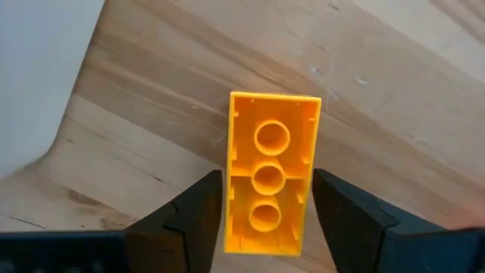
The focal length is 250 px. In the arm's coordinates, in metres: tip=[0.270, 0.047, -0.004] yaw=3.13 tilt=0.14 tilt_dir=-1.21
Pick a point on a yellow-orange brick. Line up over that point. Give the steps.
Yellow-orange brick: pixel (270, 164)
Going straight down, the gripper lands at: (269, 179)
Offset right in the image ≈ 0.000 m
Offset up in the image ≈ 0.013 m
Image right, in the arm's axes = (cos(yaw), sin(yaw)) = (cos(3.13), sin(3.13)) = (-1.000, 0.012)
Image up, in the arm's axes = (-sin(yaw), cos(yaw)) = (-0.012, -1.000)
Move = offset right · image right + offset up · image up = 0.000 · (-1.000, 0.012) + 0.013 · (-0.012, -1.000) = (0.000, -0.013) m
Target = tip + move = (0.270, 0.047) + (0.000, -0.013) = (0.270, 0.034) m
Distance to move = √(0.000² + (-0.013)²) = 0.013 m
Lined up before moving (within 0.02 m)? 0.013 < 0.02, so yes
